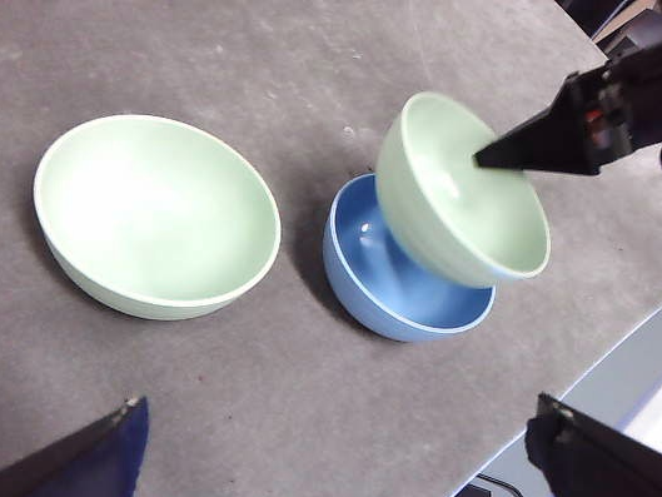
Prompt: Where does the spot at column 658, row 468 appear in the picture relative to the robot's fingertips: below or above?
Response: below

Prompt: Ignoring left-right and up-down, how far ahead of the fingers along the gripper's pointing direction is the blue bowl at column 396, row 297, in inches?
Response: 11.8 in

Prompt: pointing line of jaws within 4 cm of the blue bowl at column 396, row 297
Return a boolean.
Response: false

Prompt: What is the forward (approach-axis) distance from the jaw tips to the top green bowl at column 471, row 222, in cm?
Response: 31.8 cm

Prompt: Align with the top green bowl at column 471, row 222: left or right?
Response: right

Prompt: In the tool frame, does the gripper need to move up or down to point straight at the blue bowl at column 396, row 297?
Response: down

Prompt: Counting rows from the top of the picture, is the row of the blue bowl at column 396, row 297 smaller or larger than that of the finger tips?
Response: smaller

